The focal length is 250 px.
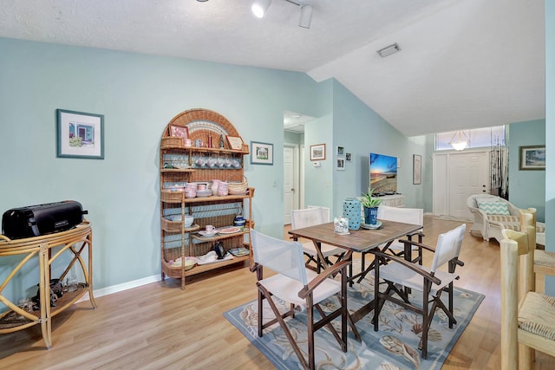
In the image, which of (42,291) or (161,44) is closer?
(42,291)

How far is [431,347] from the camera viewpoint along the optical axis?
167 centimetres

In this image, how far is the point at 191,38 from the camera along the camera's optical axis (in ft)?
7.70

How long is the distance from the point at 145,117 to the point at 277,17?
165 centimetres

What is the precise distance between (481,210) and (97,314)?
5.99 m

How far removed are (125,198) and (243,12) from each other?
2.08 metres

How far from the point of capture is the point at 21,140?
6.64ft

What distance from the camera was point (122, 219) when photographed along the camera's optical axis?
2.51 metres

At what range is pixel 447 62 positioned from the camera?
3613 mm

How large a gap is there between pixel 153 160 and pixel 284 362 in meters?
2.25

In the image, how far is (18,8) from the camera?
1.65m

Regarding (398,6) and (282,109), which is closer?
(398,6)

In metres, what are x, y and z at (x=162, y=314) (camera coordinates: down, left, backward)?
(1.10, 0.97, -2.09)

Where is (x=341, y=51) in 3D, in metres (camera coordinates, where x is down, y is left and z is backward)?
(-1.77, -0.85, -3.27)

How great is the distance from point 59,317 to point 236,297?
57.1 inches

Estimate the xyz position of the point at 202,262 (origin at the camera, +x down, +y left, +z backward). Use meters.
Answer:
(0.87, 0.85, -2.79)

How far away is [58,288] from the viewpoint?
200 centimetres

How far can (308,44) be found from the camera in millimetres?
2895

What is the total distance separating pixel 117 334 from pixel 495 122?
22.2 feet

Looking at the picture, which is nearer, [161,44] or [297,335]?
[297,335]

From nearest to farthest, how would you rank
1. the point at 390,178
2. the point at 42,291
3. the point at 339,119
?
the point at 42,291 < the point at 339,119 < the point at 390,178

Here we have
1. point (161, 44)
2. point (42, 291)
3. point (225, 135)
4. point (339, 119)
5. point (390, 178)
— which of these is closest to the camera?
point (42, 291)

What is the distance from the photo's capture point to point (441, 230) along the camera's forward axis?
5.19m
